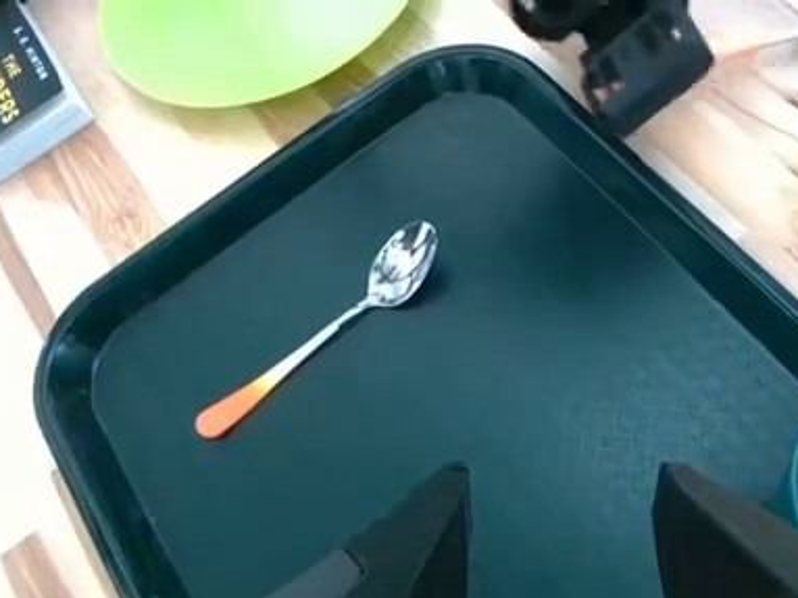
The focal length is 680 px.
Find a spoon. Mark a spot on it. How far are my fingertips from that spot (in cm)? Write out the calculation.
Where the fingertips would meet: at (567, 497), depth ~ 10.9 cm
Spoon: at (405, 257), depth ~ 39.6 cm
Forward = object depth - fingertip depth = 39.6 - 10.9 = 28.7 cm
Right of the fingertips ~ -6.6 cm
Down from the fingertips ~ -9.0 cm
Straight-line distance = sqrt(forward**2 + right**2 + down**2) = sqrt(28.7**2 + (-6.6)**2 + (-9.0)**2) = 30.8 cm
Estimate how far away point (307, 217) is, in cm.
42.4
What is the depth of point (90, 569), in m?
0.367
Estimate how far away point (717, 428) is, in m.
0.341
